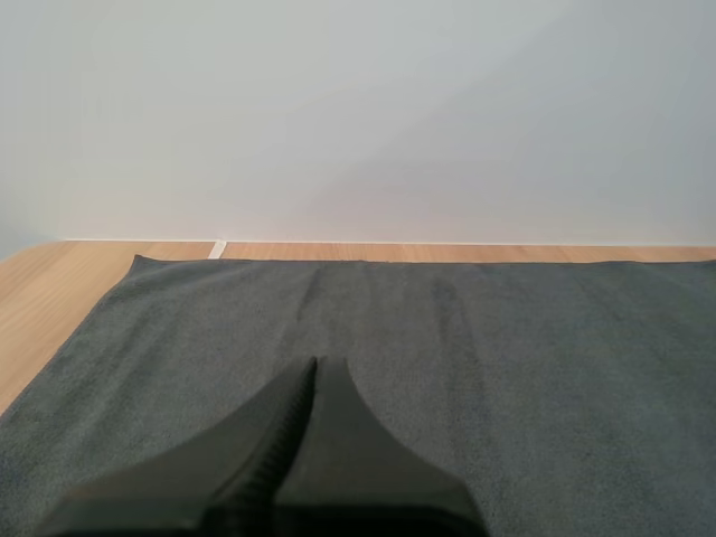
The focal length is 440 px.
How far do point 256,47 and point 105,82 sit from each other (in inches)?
5.73

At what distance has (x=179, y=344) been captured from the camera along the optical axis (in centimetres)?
33.4

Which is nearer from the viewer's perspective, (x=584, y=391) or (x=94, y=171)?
(x=584, y=391)

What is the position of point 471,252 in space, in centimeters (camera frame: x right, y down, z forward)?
(11.7, -1.5, 48.2)

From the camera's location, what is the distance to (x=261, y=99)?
410 millimetres

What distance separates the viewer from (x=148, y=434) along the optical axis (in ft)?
0.864

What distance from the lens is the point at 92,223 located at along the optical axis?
476 millimetres

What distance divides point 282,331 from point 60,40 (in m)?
0.322

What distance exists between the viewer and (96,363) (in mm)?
315

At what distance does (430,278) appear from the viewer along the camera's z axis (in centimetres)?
43.3

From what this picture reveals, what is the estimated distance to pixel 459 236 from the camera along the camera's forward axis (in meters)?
0.493

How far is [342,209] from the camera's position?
1.557 feet

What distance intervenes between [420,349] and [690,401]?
0.623 ft

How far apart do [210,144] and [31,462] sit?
30.1 centimetres

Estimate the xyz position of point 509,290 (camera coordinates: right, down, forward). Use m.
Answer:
(0.138, 0.023, 0.417)

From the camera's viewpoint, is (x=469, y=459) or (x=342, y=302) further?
(x=342, y=302)

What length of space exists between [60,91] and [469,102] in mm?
383

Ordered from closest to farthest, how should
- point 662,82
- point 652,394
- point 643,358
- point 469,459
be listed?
point 469,459
point 652,394
point 643,358
point 662,82

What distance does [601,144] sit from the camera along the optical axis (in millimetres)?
440

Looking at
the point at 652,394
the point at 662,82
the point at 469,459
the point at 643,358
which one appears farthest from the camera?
the point at 662,82

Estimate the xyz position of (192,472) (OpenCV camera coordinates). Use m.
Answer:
(-0.023, 0.028, 0.058)

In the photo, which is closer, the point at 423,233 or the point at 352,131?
the point at 352,131

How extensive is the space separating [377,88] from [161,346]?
29.3 centimetres
